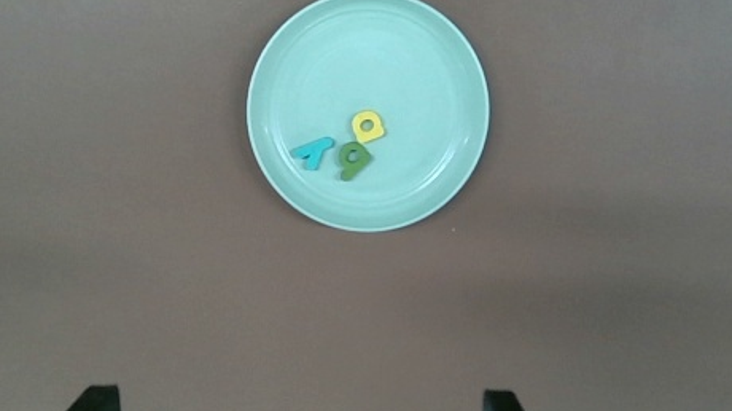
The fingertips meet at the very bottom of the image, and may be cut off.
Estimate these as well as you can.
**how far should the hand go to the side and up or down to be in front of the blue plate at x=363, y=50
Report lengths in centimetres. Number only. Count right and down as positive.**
+2.7, -12.6

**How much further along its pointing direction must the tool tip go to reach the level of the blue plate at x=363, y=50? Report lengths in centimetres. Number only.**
36.7

